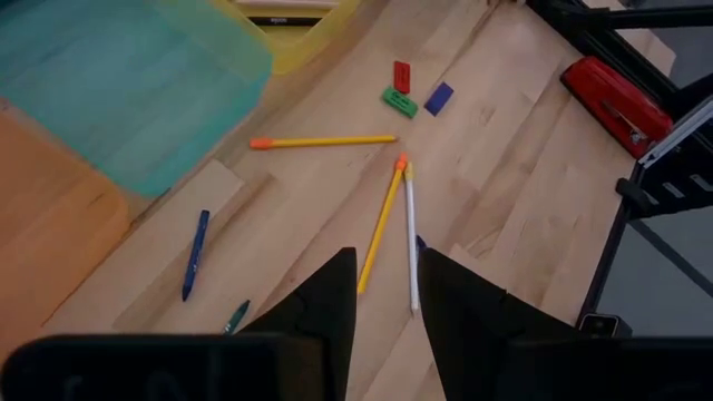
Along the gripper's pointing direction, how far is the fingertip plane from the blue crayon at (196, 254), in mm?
212 millimetres.
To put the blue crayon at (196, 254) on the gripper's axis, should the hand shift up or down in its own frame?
Down.
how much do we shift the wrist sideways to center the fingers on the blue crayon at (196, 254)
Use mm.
Left: 168 millimetres.
